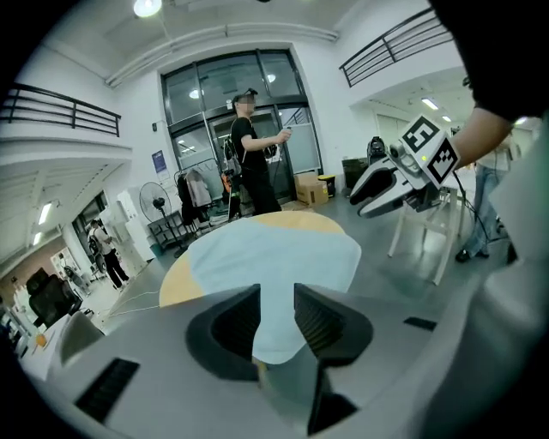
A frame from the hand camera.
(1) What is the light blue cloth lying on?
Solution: A round wooden table
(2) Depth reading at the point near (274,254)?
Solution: About 0.33 m.
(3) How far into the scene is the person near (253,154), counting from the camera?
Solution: About 1.12 m.
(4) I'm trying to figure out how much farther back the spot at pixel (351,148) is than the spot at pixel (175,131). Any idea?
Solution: About 0.77 m.
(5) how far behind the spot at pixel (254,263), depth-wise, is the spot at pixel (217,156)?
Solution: About 2.34 m.
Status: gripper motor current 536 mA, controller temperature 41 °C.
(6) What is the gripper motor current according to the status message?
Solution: 536 mA
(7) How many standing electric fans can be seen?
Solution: One
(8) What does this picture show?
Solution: A fisheye view past black gripper fingers of a round table draped with a light blue cloth, in a bright, high-ceilinged room with several people.
